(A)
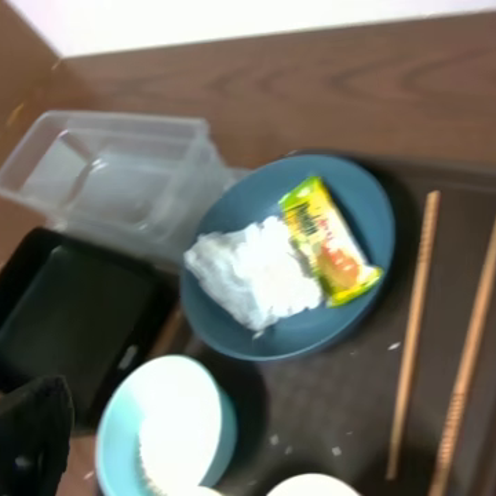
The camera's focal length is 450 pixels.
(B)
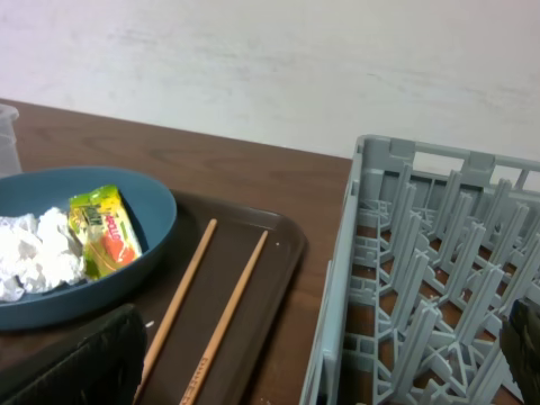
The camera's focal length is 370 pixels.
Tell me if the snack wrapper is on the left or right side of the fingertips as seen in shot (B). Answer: left
